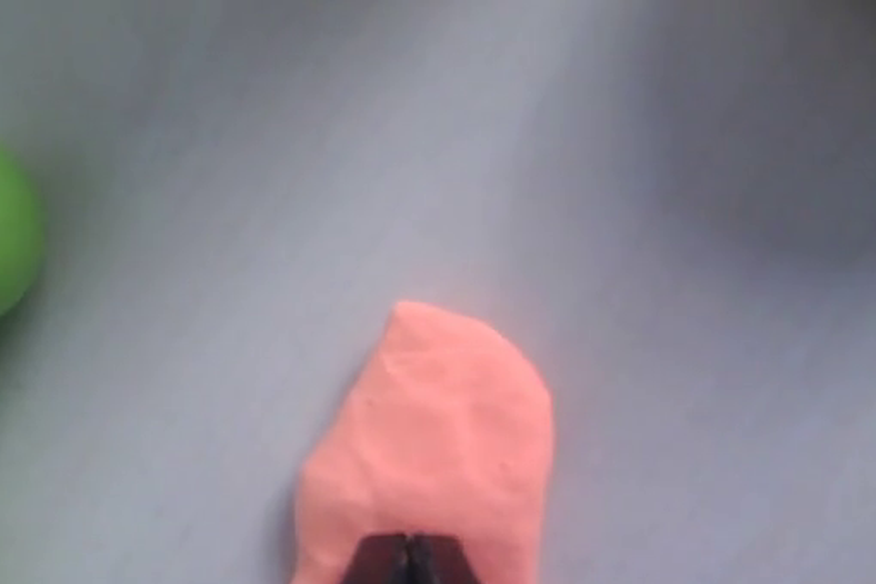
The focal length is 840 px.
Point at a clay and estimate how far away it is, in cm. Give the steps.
Pixel: (437, 445)
Opposite edges: (300, 481), (543, 496)
Size in pixels = √((543 - 300)² + (496 - 481)²) = 243 px
Physical size ≈ 3.5 cm
Distance from the camera = focal length · physical size / size in pixels = 840 · 3.5 / 243 = 12.1 cm
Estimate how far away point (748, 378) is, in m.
0.12
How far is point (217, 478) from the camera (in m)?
0.13
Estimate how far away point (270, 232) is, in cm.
12.5
